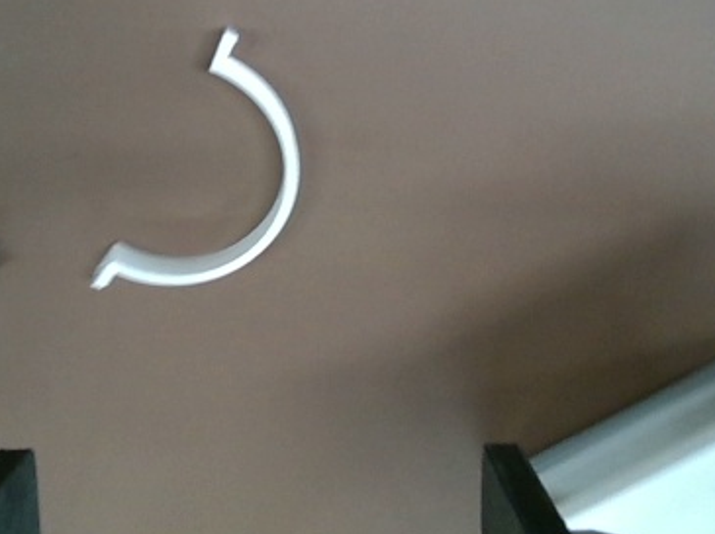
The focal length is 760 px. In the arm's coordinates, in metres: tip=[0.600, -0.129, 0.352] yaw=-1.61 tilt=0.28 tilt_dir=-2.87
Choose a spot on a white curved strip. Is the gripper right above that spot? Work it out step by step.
White curved strip: at (124, 261)
Where the gripper would land: (246, 89)
Offset right in the image ~ -0.088 m
Offset up in the image ~ -0.116 m
Image right, in the arm's axes = (cos(yaw), sin(yaw)) = (cos(-1.61), sin(-1.61)) = (-0.039, -0.999)
Image up, in the arm's axes = (-sin(yaw), cos(yaw)) = (0.999, -0.039)
Move = offset right * image right + offset up * image up = -0.088 * (-0.039, -0.999) + (-0.116) * (0.999, -0.039) = (-0.112, 0.092) m
Goal = tip + move = (0.600, -0.129) + (-0.112, 0.092) = (0.488, -0.037) m
Length of the move = sqrt((-0.112)**2 + 0.092**2) = 0.145 m
Lined up (within 0.02 m)? 0.145 >= 0.02, so no
